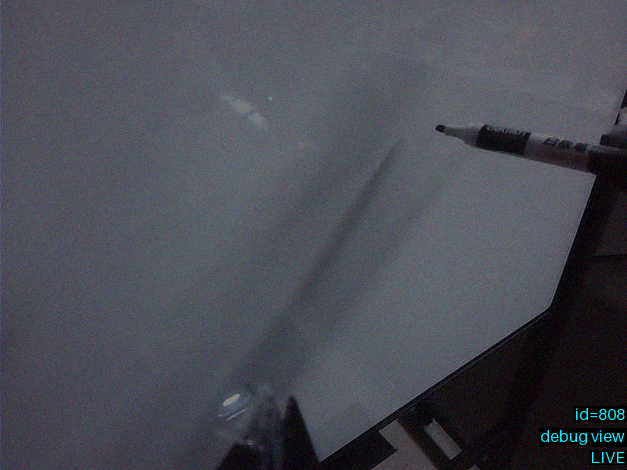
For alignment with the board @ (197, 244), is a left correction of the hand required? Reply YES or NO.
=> YES
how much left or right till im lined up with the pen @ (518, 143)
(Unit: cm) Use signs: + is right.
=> 11.8
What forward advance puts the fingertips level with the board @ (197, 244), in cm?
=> 16.2
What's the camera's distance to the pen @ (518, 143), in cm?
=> 25.1
